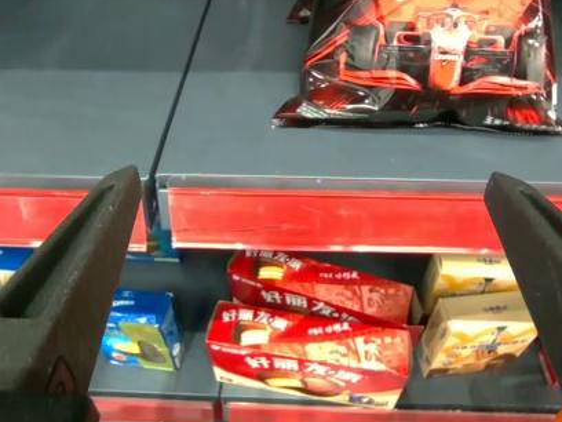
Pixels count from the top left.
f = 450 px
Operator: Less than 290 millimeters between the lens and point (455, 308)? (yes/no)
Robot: No.
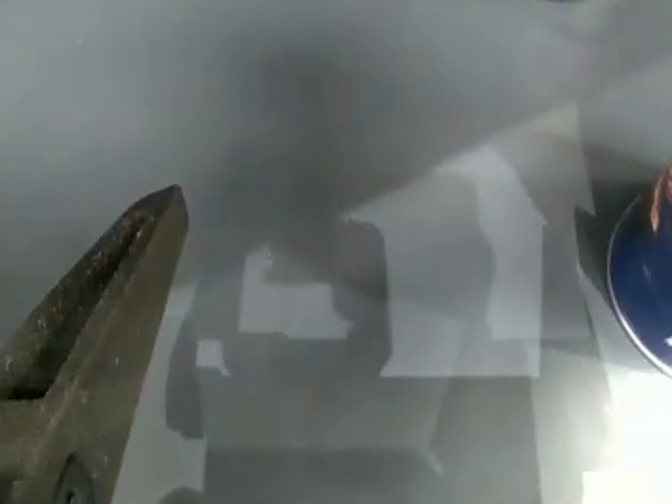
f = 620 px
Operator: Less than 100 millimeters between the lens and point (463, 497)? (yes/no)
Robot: No.
